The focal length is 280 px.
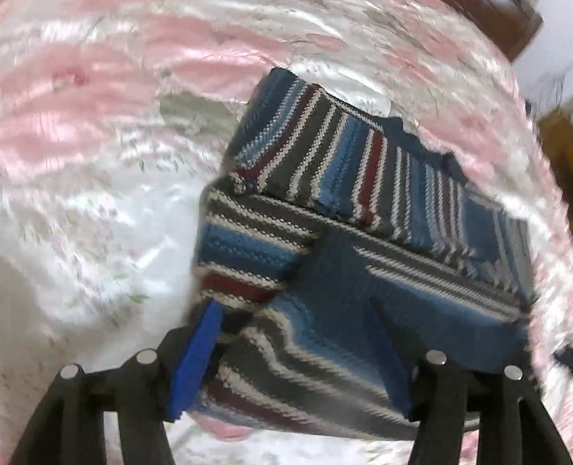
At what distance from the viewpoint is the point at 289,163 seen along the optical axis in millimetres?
261

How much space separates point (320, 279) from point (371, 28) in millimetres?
628

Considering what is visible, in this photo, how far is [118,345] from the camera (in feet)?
0.48

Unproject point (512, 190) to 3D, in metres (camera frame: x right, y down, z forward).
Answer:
(0.504, -0.095, 0.474)

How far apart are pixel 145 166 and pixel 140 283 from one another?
95mm

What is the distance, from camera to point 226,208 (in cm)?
21.8

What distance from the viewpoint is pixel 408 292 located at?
0.27 meters

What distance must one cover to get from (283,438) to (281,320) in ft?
0.30

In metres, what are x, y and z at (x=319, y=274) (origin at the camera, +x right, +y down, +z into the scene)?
(0.026, 0.033, 0.214)

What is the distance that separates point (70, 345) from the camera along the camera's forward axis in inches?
5.10

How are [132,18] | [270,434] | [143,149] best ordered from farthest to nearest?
[132,18] → [143,149] → [270,434]

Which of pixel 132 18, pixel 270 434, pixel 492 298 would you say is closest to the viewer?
pixel 270 434

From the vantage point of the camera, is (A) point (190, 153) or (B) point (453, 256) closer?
(A) point (190, 153)

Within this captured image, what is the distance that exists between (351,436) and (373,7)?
92.3cm

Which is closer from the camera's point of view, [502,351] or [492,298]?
[502,351]

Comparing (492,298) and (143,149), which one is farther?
(492,298)

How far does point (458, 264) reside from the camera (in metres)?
0.32

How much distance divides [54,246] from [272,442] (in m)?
0.20

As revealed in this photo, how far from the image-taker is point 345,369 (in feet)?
0.63

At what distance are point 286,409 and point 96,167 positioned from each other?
0.23 metres

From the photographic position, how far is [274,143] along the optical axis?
260 mm

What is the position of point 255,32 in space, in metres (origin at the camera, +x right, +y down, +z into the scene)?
(-0.047, -0.291, 0.331)

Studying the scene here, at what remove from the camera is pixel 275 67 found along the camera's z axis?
0.32m
